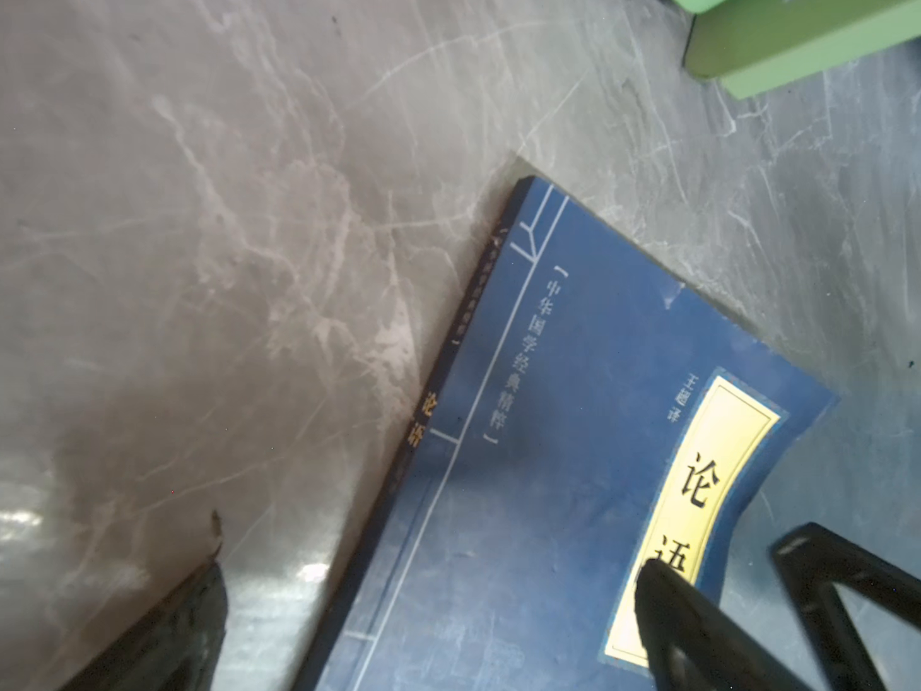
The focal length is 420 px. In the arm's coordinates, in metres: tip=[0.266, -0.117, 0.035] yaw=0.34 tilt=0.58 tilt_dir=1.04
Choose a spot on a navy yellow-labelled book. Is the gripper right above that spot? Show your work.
Navy yellow-labelled book: pixel (605, 423)
Going straight down, the gripper lands at: (408, 548)
Gap right in the picture ≈ 0.063 m
Gap up in the picture ≈ 0.023 m
Picture right, in the arm's axes = (cos(yaw), sin(yaw)) = (cos(0.34), sin(0.34)) = (0.943, 0.333)
Picture up, in the arm's axes = (-sin(yaw), cos(yaw)) = (-0.333, 0.943)
Move = gap right × picture right + gap up × picture up = 0.063 × (0.943, 0.333) + 0.023 × (-0.333, 0.943) = (0.052, 0.043) m
Goal = tip + move = (0.266, -0.117) + (0.052, 0.043) = (0.318, -0.074) m
Distance to move = √(0.052² + 0.043²) = 0.067 m
Lined up (within 0.02 m)? 0.067 ≥ 0.02, so no
